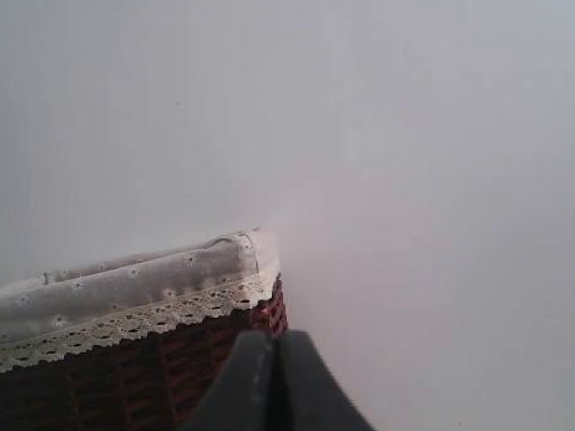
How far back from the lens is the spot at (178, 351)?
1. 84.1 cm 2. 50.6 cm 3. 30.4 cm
2
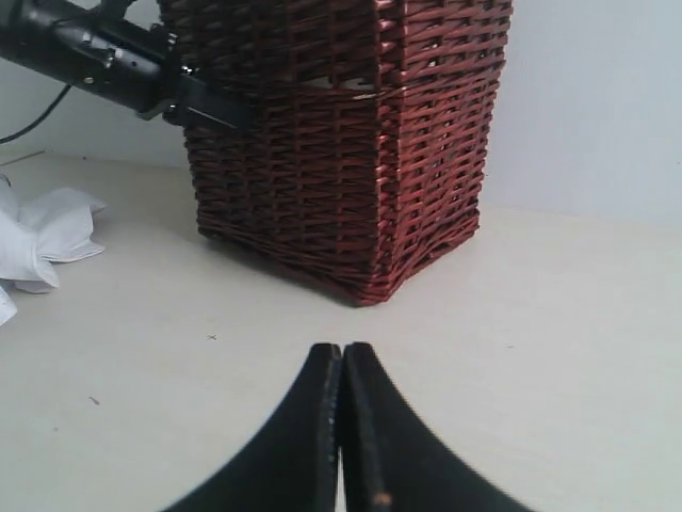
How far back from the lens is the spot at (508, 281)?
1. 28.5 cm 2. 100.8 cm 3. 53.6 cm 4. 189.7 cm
3
